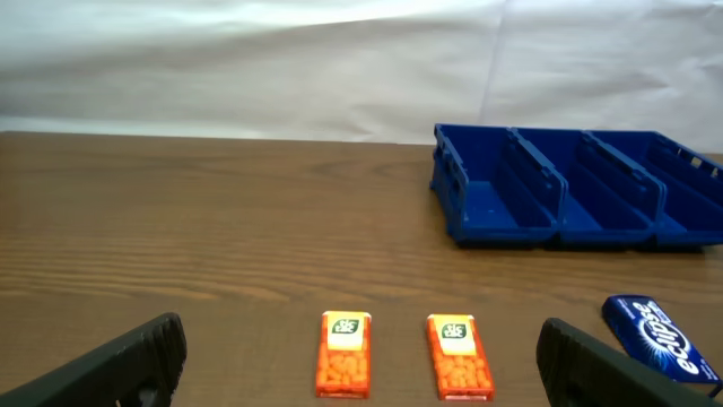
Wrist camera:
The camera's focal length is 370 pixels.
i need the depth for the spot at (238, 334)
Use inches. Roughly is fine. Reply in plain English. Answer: It's roughly 11 inches from the lens.
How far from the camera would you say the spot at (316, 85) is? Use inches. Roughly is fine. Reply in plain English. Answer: It's roughly 22 inches from the lens.
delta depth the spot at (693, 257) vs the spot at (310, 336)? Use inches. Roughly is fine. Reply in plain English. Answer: The spot at (693, 257) is 4 inches farther back.
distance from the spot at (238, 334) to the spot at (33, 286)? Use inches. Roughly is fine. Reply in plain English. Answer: Close to 8 inches.
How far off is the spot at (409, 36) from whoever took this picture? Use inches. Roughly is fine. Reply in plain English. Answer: About 21 inches.
